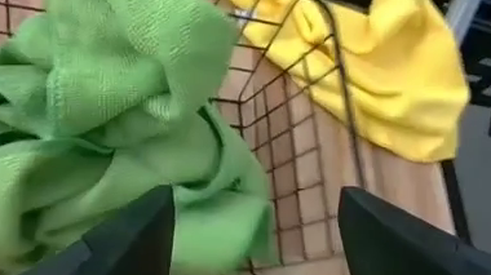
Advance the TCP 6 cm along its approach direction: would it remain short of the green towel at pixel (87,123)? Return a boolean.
true
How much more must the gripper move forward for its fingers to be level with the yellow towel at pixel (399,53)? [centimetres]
about 36.8 cm
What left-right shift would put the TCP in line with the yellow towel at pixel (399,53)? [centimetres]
right by 18.2 cm
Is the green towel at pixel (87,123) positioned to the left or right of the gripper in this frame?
left
